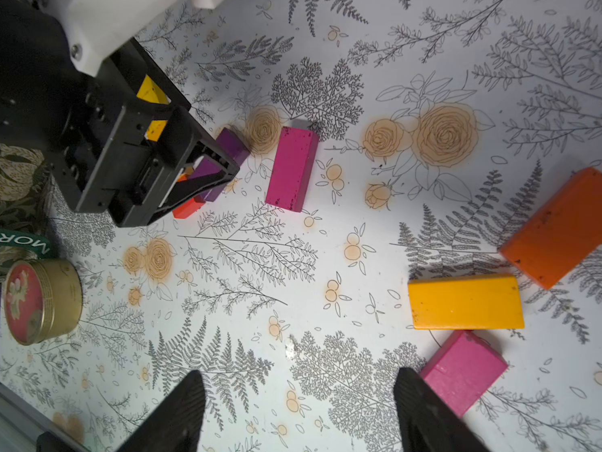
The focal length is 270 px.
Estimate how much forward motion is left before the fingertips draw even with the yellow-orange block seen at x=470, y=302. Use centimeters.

7 cm

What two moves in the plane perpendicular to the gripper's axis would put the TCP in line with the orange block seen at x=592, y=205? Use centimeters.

16 cm to the right, 3 cm up

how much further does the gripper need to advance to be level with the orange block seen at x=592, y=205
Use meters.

0.07 m

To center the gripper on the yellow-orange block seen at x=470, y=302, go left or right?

Right

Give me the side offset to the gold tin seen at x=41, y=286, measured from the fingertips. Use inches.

12 in to the left

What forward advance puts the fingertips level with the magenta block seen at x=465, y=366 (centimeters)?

5 cm

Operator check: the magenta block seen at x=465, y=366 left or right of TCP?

Right

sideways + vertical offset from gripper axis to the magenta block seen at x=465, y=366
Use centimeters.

10 cm to the right, 6 cm down

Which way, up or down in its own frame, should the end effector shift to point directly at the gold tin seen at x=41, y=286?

Down

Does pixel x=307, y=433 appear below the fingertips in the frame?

Yes

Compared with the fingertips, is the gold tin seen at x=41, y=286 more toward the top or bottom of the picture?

Top

